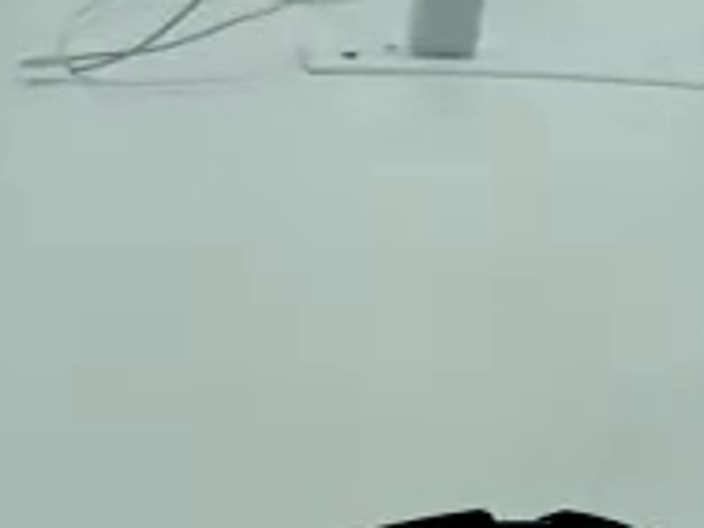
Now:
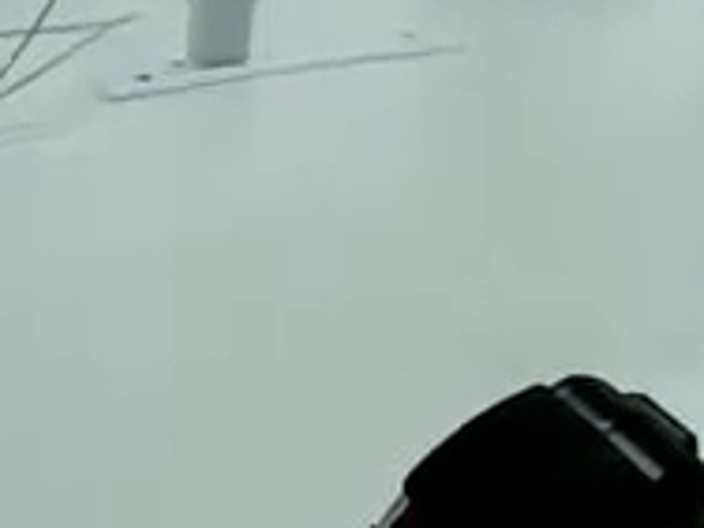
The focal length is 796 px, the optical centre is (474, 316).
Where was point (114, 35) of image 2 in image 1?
[334, 10]
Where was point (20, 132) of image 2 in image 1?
[198, 86]
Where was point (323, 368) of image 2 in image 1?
[391, 403]
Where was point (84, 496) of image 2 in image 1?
[37, 470]
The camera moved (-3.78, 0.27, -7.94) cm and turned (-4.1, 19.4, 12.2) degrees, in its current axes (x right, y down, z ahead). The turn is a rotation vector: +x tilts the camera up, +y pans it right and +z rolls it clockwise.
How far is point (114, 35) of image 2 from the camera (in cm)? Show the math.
In image 1: (334, 10)
Lens distortion: too large to triangulate
Depth by eye ≈ 55.4 cm
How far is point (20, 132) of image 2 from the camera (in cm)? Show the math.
In image 1: (198, 86)
Lens distortion: too large to triangulate
Depth by eye ≈ 39.9 cm
